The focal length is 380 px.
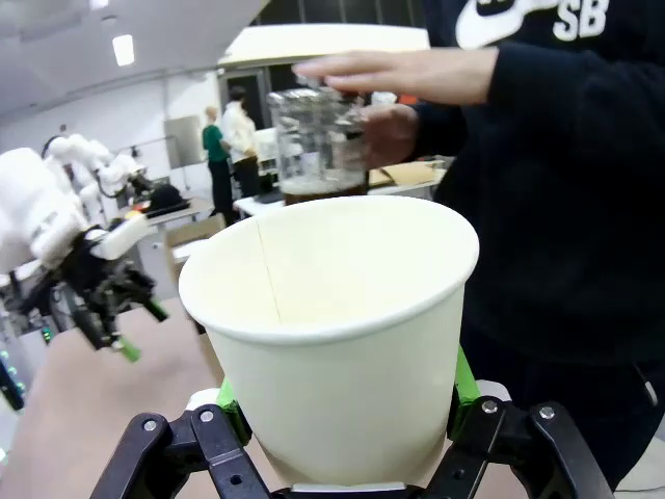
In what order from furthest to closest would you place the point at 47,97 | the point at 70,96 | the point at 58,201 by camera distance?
the point at 70,96 > the point at 47,97 > the point at 58,201

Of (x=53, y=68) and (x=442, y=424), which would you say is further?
(x=53, y=68)

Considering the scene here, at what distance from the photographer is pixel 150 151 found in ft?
17.336

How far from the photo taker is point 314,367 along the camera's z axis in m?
0.072

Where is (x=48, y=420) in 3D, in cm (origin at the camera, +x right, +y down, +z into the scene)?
(-45.4, 25.7, 44.1)

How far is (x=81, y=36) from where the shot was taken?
2.602 metres

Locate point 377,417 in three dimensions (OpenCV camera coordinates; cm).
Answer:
(1.0, 3.6, 8.2)

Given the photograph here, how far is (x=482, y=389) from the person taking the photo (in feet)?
0.349

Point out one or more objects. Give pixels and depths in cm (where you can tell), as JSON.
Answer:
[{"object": "jar", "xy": [317, 140]}, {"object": "cup", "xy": [333, 333], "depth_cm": 6.8}]

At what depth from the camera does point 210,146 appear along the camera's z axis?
4.284 metres

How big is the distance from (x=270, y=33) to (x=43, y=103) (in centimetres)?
395.1

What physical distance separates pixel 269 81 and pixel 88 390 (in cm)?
642.2

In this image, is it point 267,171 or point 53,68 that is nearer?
point 53,68

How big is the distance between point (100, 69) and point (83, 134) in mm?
1387

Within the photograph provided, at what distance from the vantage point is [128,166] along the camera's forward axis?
1930mm

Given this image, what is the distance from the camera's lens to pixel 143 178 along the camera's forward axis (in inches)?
77.44

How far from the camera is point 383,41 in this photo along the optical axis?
20.550 ft

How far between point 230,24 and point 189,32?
19.22 inches
